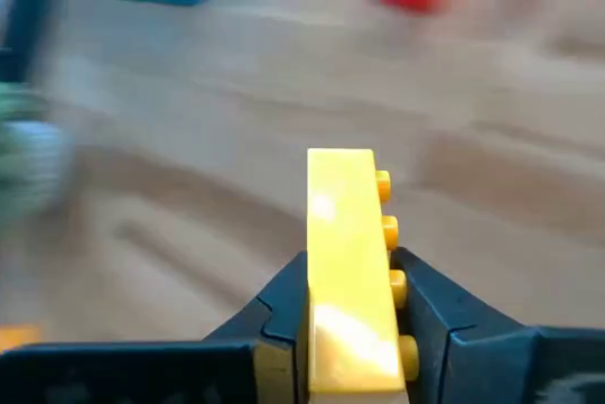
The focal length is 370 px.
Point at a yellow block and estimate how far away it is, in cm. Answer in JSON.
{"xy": [354, 351], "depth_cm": 7.5}
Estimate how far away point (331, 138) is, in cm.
25.3
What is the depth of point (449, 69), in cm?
22.3
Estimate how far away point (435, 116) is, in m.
0.224
